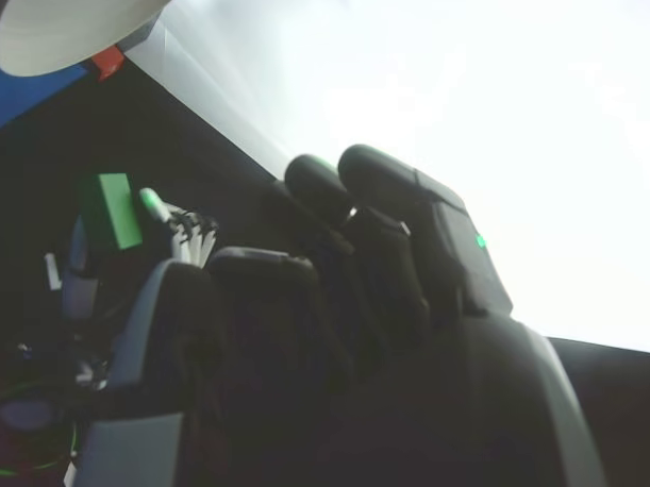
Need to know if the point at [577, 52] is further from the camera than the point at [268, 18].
nope
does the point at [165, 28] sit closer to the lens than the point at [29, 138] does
nope
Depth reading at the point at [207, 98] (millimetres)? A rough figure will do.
527
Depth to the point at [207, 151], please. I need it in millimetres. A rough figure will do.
547
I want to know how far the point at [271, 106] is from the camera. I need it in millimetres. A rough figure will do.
514
